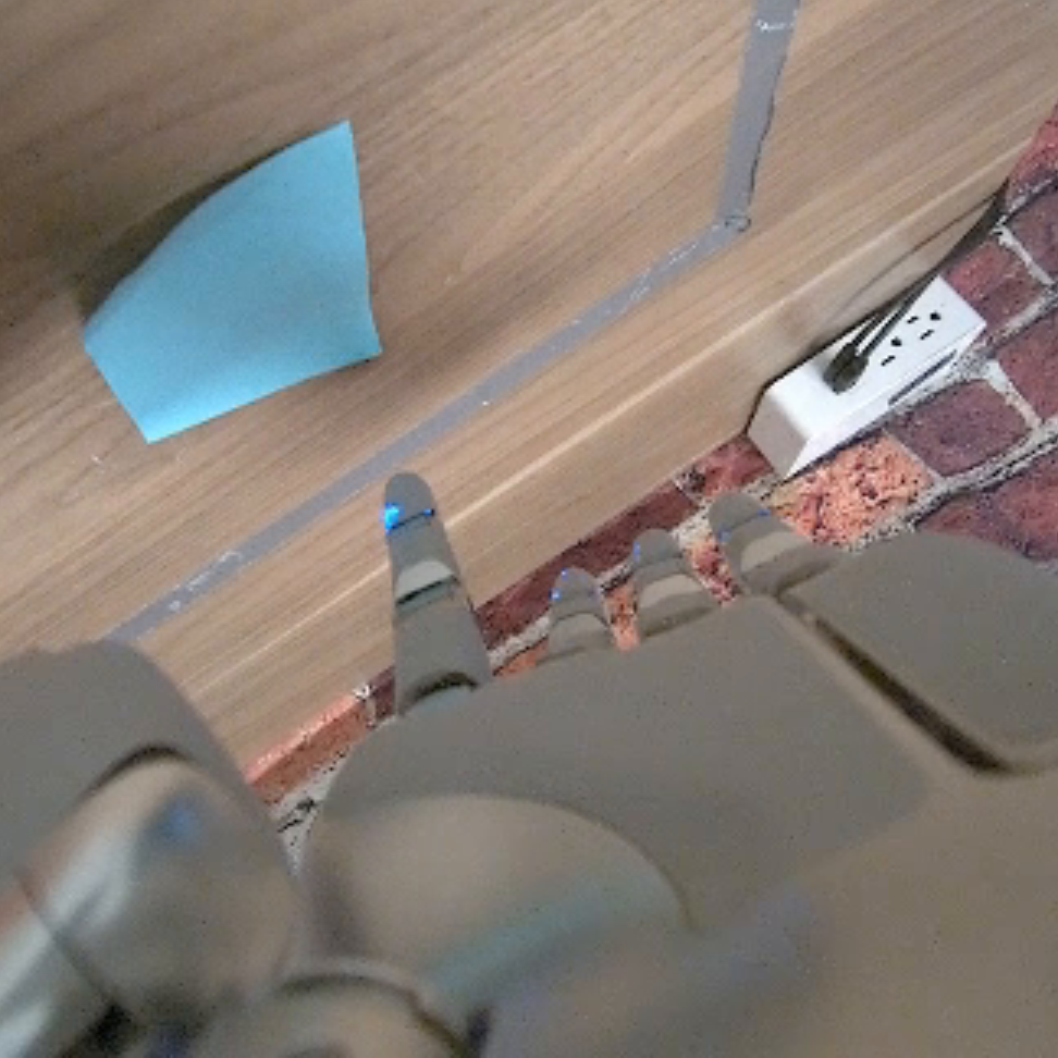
Input: Which sits further from the lens, the light-blue square sticky note or the power strip?
Output: power strip
Input: Determine the physical width of the light-blue square sticky note. Report lengths in centimeters. A rough figure will do. Just the number.
Output: 8
